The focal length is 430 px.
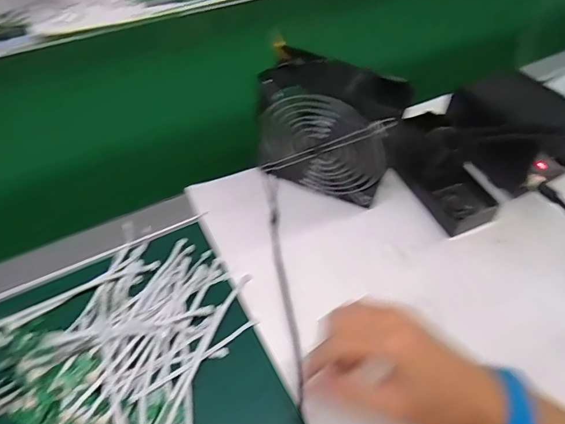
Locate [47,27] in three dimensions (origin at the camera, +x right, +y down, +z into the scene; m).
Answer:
(-0.387, -0.304, 0.703)

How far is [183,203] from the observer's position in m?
0.490

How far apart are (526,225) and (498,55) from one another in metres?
1.330

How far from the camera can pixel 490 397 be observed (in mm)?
300

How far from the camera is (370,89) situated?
424mm

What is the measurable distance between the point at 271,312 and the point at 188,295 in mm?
82

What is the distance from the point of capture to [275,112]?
0.452 m

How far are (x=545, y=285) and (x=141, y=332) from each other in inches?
16.03

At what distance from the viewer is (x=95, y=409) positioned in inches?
14.08

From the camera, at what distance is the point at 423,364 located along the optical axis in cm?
30.5

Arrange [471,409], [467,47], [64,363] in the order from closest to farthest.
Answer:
[471,409]
[64,363]
[467,47]

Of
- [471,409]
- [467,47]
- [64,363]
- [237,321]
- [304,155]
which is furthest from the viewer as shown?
[467,47]

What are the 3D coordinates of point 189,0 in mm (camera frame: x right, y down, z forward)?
(-167, -380, 763)

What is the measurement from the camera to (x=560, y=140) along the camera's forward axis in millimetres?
581

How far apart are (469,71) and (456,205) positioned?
140.5cm

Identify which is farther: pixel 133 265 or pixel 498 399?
pixel 133 265

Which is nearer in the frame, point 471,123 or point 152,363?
point 152,363

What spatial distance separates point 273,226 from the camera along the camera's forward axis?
485mm

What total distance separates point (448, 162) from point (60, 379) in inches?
17.83

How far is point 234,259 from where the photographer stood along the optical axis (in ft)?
1.504

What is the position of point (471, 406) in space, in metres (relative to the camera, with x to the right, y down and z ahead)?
(0.128, 0.131, 0.296)

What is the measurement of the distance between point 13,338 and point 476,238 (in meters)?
0.480

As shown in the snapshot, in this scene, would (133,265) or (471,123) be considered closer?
(133,265)
